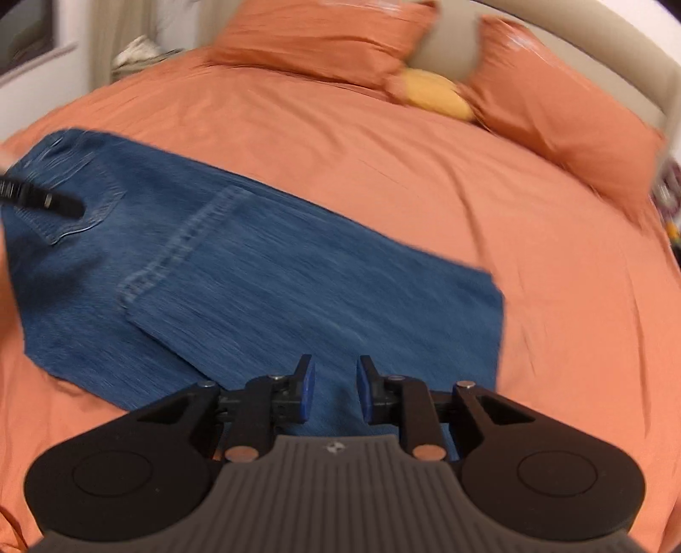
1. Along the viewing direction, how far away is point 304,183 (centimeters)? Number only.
38.3
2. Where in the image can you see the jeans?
264,272
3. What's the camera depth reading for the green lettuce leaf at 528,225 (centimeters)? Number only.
no green lettuce leaf visible
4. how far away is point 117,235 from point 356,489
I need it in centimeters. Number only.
31.8
